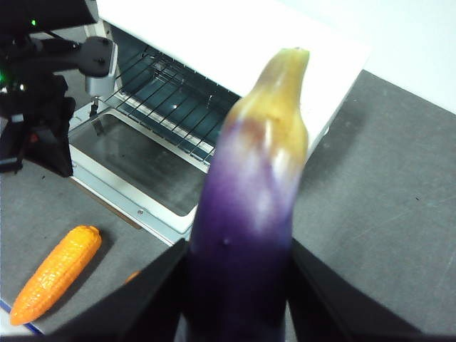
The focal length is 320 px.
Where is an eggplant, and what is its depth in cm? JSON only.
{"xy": [246, 214], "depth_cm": 8.5}
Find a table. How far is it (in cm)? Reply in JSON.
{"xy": [370, 185], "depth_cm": 58.6}
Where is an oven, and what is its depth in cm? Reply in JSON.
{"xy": [235, 43], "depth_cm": 42.0}
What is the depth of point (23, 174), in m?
0.496
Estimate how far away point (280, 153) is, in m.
0.087
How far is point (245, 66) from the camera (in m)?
0.398
